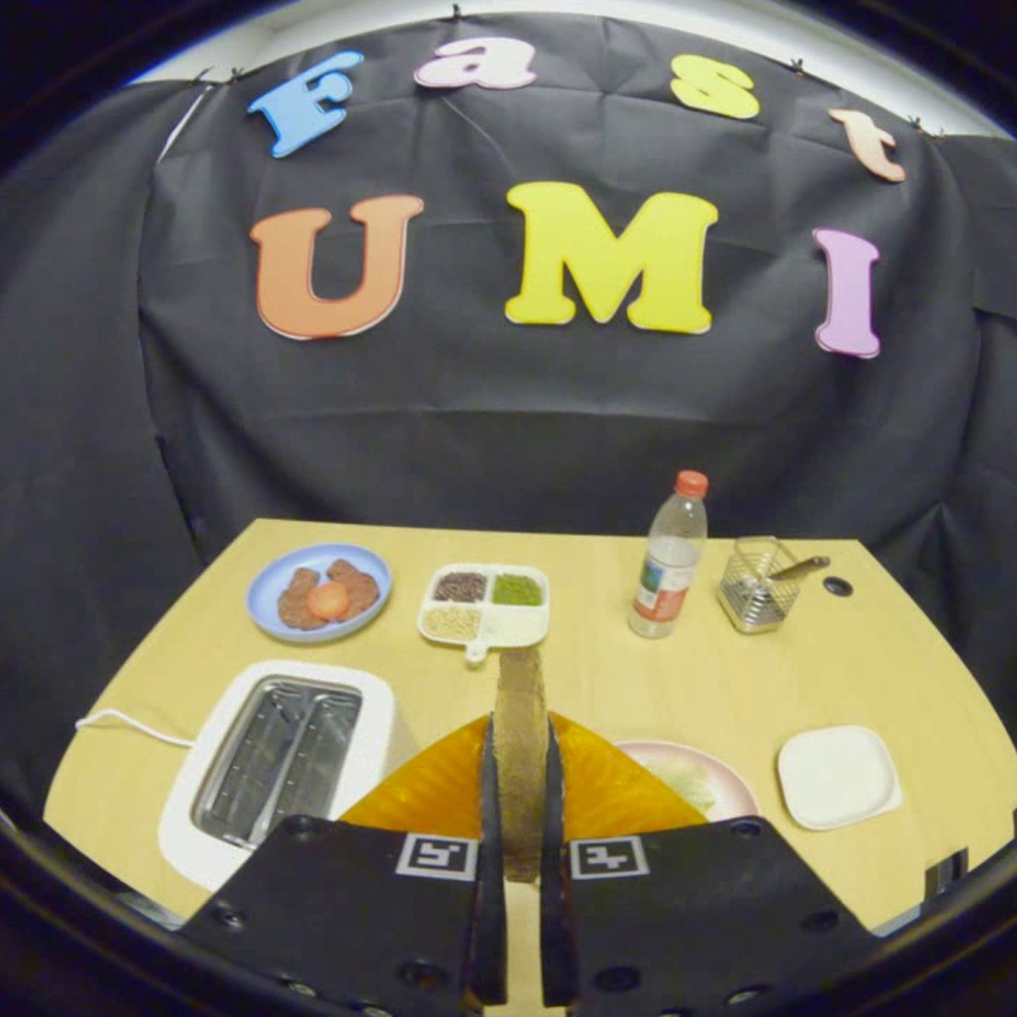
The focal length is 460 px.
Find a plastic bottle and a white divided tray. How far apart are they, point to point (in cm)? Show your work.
Plastic bottle: pixel (670, 557), depth ~ 47.4 cm
White divided tray: pixel (483, 608), depth ~ 56.4 cm
Offset across the image ~ 22.6 cm
Depth offset = 56.4 - 47.4 = 9.0 cm
Straight-line distance = sqrt(offset across the image**2 + depth offset**2) = sqrt(22.6**2 + 9.0**2) = 24.3 cm
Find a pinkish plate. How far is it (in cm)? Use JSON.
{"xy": [730, 783], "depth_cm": 30.9}
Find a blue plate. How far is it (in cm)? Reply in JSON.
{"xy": [321, 593], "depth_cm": 53.7}
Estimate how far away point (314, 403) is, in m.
0.734
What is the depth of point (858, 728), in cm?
35.9
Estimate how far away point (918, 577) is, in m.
0.840
